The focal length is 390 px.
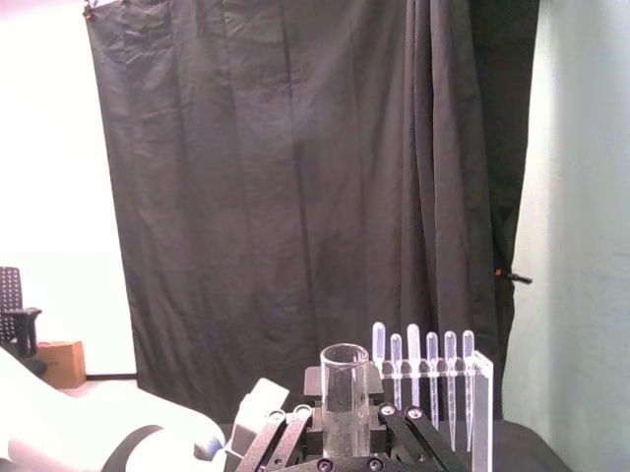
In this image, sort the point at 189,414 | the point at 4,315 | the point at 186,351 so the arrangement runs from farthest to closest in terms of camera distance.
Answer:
1. the point at 4,315
2. the point at 186,351
3. the point at 189,414

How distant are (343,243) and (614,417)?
2.531 feet

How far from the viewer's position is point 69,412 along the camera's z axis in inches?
15.89

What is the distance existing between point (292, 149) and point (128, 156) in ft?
1.996

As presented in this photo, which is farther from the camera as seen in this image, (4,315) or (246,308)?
(4,315)

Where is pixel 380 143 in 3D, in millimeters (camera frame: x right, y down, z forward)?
(176, -284, 1108)

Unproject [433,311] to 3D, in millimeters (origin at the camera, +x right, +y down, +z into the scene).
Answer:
(284, 171, 958)

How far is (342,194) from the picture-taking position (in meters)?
1.158

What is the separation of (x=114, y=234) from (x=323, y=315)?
6.053 feet

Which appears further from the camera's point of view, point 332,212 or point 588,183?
point 332,212

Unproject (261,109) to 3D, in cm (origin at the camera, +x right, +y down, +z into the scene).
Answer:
(-17.9, -41.4, 120.5)

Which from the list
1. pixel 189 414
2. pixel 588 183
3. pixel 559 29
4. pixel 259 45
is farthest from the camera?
pixel 259 45

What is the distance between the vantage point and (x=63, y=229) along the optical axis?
2508mm

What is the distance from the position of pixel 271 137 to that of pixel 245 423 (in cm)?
105.4

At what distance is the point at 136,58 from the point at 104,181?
1.356 metres

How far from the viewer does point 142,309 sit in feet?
4.528

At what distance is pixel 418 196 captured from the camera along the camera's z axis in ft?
3.159

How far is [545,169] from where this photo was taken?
3.630 ft

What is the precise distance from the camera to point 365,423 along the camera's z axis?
0.464 feet

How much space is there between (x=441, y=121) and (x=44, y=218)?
2.681 metres

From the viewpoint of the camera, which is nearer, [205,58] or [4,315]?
[205,58]

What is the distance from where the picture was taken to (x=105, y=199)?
2.445 m

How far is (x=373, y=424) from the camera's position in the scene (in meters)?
0.144
